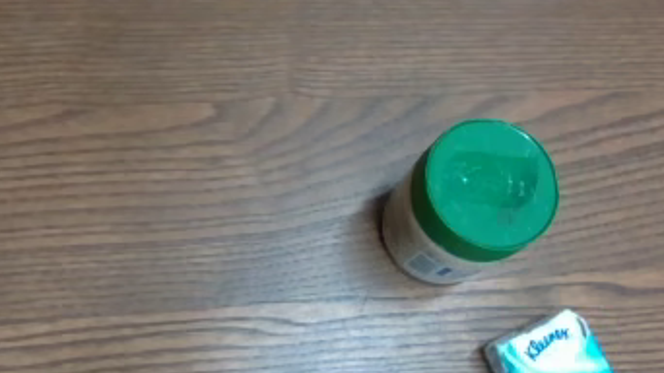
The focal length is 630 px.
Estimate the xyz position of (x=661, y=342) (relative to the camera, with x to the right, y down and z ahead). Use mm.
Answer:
(194, 93, 372)

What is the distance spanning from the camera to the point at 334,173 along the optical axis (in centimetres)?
37.4

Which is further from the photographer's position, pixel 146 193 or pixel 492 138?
pixel 146 193

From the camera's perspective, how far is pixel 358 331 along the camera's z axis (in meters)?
0.345

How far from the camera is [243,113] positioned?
0.378 metres

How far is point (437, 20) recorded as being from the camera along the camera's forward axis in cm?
42.2

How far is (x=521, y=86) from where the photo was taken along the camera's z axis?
415 mm

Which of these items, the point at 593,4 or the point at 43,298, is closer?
the point at 43,298

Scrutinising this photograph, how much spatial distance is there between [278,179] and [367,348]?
10.9 centimetres

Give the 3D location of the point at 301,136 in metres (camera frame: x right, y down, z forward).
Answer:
(-0.018, -0.029, 0.379)

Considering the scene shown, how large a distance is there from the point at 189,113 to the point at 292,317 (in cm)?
13.4

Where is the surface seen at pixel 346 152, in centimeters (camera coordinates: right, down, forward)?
(0.8, -2.0, 38.0)

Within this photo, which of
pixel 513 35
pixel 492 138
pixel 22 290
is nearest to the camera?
pixel 492 138

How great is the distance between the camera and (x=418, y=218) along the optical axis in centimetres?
29.7

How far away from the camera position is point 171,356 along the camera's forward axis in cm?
32.5

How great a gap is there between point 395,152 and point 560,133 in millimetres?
111

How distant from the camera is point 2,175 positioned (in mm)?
342

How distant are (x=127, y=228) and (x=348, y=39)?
7.09 inches

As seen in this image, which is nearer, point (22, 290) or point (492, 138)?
point (492, 138)

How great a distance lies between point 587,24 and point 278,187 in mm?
245

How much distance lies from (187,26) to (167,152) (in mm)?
84

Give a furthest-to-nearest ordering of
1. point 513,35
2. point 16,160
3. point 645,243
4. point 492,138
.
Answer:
point 513,35 > point 645,243 > point 16,160 > point 492,138

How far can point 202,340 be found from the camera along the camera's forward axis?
330 millimetres
